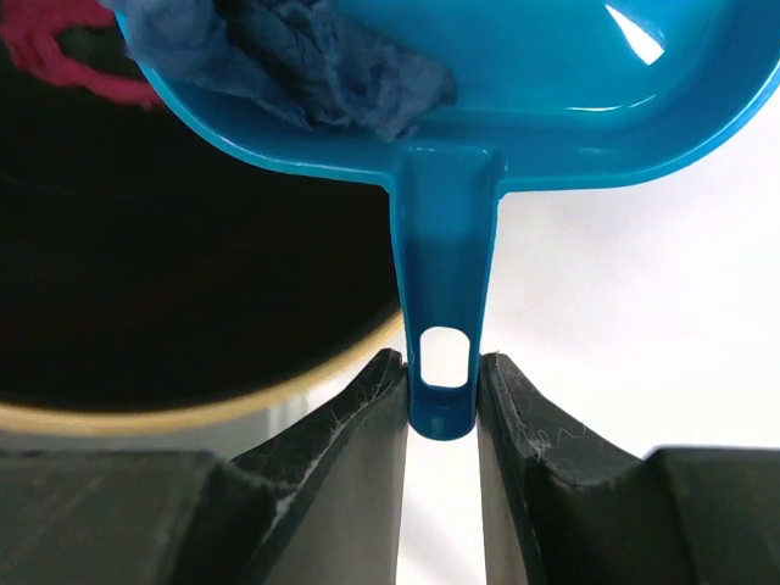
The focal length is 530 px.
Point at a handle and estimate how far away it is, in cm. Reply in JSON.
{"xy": [443, 195], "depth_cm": 10.6}
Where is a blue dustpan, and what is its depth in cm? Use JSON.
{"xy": [612, 85], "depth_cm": 10.9}
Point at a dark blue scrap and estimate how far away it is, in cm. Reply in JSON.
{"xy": [271, 51], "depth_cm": 10.2}
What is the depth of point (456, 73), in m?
0.11
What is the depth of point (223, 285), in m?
0.24
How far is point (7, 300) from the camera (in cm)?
20.3
